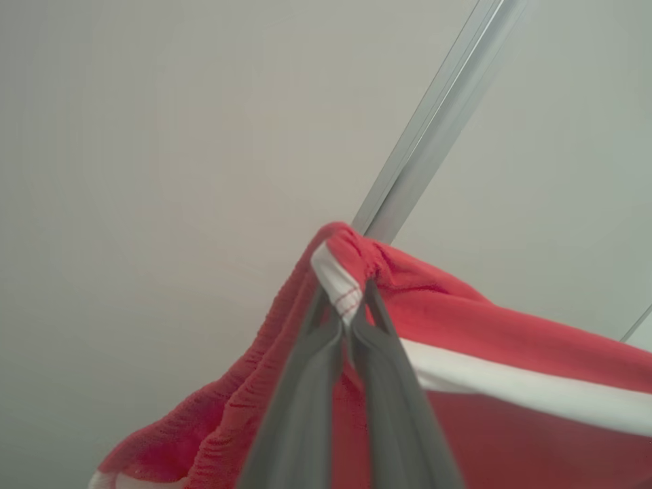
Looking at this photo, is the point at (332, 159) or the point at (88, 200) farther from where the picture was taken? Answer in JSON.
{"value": "point at (332, 159)"}
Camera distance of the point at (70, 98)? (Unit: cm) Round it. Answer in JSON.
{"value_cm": 26}
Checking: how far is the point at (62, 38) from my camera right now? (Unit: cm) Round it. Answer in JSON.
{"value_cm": 24}
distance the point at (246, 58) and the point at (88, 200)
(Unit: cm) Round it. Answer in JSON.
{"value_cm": 18}
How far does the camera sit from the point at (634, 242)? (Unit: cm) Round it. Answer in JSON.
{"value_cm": 67}
